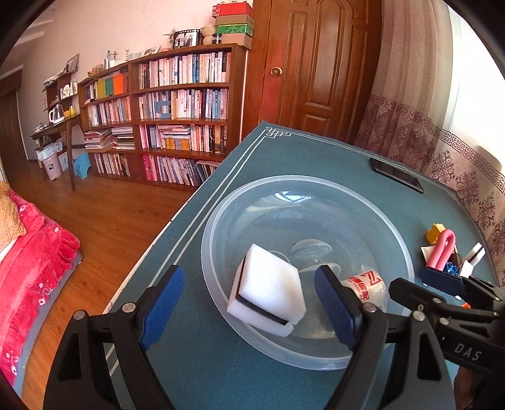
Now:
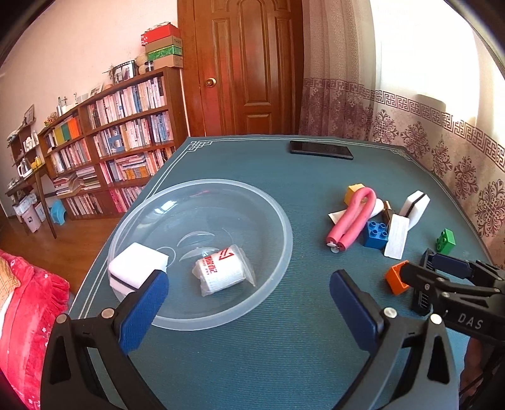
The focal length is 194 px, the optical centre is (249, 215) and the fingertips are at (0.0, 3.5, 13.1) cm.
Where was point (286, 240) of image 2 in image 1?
[409, 272]
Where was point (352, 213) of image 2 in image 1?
[440, 252]
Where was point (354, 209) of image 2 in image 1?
[441, 248]
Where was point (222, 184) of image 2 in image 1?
[339, 190]
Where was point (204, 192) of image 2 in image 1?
[316, 193]
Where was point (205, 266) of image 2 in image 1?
[360, 291]
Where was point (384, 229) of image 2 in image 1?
[456, 271]
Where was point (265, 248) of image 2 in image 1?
[383, 275]
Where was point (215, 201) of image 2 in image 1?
[325, 207]
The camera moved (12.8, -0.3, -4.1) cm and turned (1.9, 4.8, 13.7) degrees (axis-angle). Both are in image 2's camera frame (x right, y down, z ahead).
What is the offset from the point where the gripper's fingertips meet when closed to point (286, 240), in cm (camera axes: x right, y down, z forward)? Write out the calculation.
In image 1: (409, 272)
Lens distortion: too large to triangulate
Depth ≈ 19.9 cm
Right of the camera = (x - centre x) * depth / focal length = (286 - 249) * 19.9 / 194 = 3.8 cm
Down from the camera = (y - centre y) * depth / focal length = (240 - 215) * 19.9 / 194 = 2.6 cm
Offset = (right, down, depth) - fingertips = (3.8, 2.6, 19.9) - (0.0, 3.5, 13.1) = (3.8, -0.9, 6.8) cm
Between the fingers? no
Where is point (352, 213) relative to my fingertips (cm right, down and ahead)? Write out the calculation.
In image 1: (440, 252)
Lens distortion: too large to triangulate
Depth ≈ 23.3 cm
Right of the camera ≈ 13.7 cm
Down from the camera ≈ -0.2 cm
Offset = (right, down, depth) - fingertips = (13.7, -0.2, 23.3) - (0.0, 3.5, 13.1) = (13.7, -3.7, 10.2) cm
Between the fingers? no
